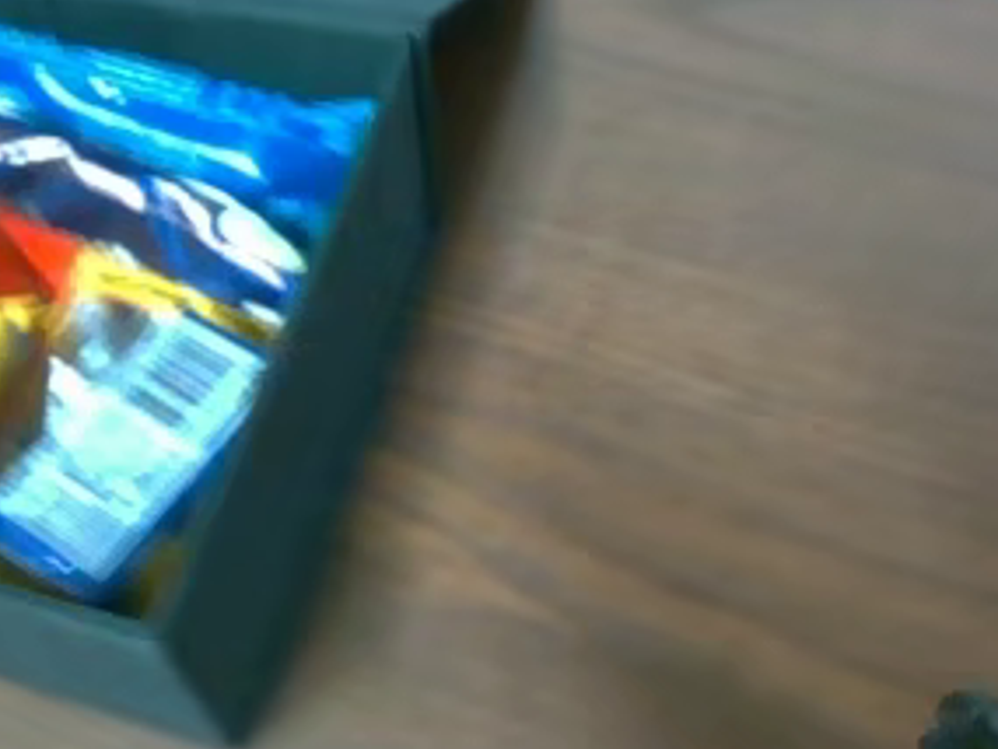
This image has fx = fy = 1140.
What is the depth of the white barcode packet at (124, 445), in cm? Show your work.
Actual size: about 7.2 cm
Opposite edges: (30, 571), (212, 331)
Apparent size = sqrt((212 - 30)^2 + (571 - 331)^2) = 301 px
Depth = focal length * actual size / apparent size = 1140 * 7.2 / 301 = 27.3 cm
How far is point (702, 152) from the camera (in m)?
0.378
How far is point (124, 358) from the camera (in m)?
0.282
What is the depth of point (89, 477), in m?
0.259
